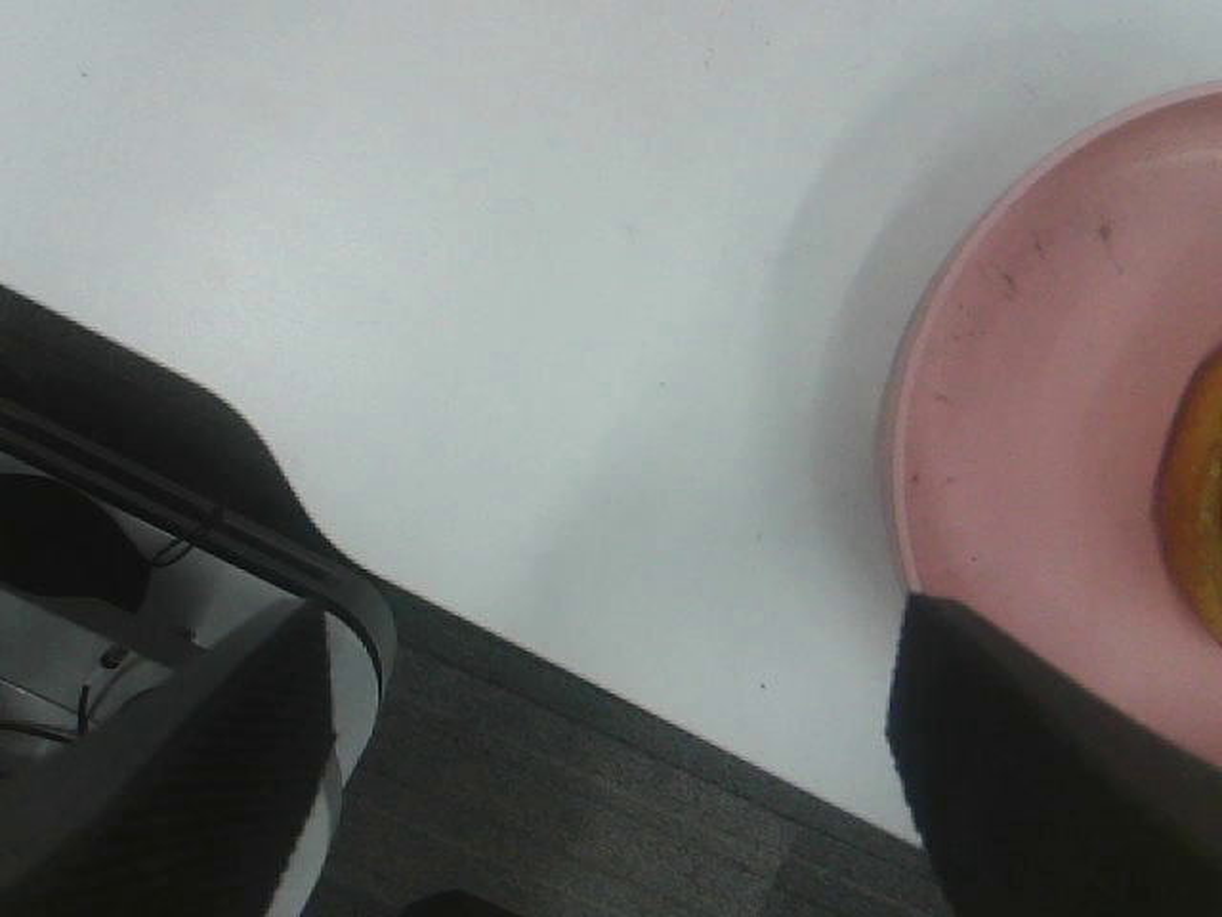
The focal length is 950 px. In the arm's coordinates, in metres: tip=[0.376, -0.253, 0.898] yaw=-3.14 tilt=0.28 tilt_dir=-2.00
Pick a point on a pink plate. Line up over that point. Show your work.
Pink plate: pixel (1032, 402)
Where the gripper would land: (536, 477)
Gap right in the picture: about 0.140 m
Gap up in the picture: about 0.021 m
Picture right, in the arm's axes = (cos(yaw), sin(yaw)) = (cos(-3.14), sin(-3.14)) = (-1.000, -0.002)
Picture up, in the arm's axes = (-sin(yaw), cos(yaw)) = (0.002, -1.000)
Move = gap right * picture right + gap up * picture up = 0.140 * (-1.000, -0.002) + 0.021 * (0.002, -1.000) = (-0.140, -0.021) m
New position = tip + move = (0.376, -0.253) + (-0.140, -0.021) = (0.236, -0.274) m
Distance to move = sqrt((-0.140)^2 + (-0.021)^2) = 0.142 m
Lined up already (within 0.02 m)? 0.142 >= 0.02, so no
